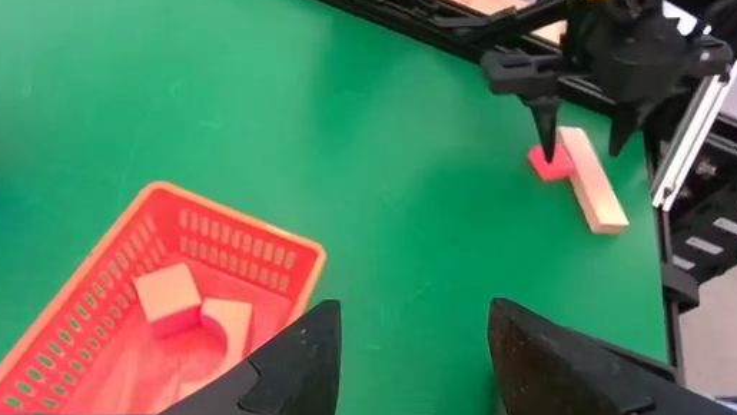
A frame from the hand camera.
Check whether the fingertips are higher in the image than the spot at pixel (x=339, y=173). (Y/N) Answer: N
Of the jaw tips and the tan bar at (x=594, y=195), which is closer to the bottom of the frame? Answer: the jaw tips
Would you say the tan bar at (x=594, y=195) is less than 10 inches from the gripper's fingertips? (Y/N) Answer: N
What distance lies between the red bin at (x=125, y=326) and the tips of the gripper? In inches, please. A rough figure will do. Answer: 9 inches
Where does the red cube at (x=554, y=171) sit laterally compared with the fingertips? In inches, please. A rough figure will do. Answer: 6 inches right
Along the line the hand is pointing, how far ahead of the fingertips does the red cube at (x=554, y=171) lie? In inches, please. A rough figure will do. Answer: 13 inches
